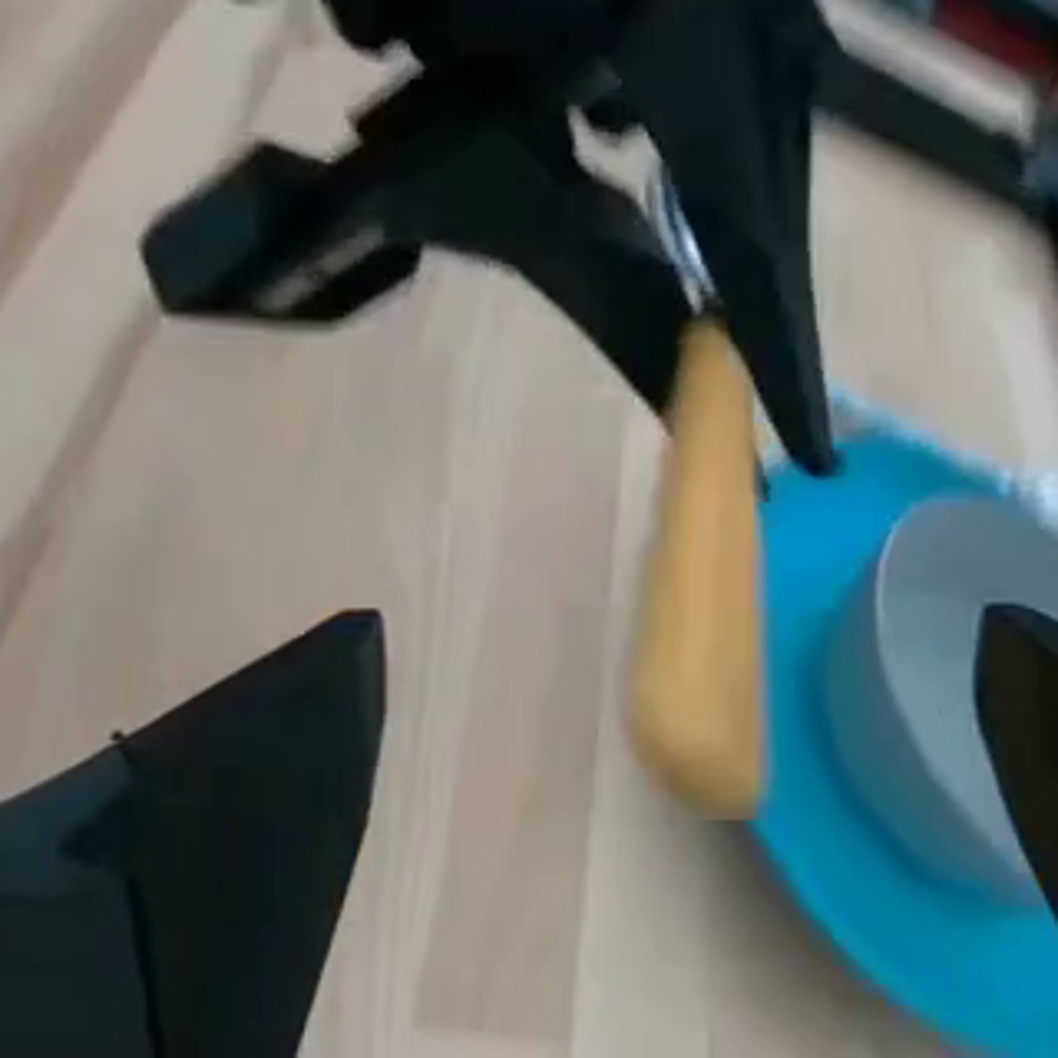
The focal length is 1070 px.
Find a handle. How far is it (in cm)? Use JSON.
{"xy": [695, 715], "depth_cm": 9.2}
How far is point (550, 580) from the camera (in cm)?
39.1
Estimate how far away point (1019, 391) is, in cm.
60.0
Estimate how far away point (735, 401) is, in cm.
15.1
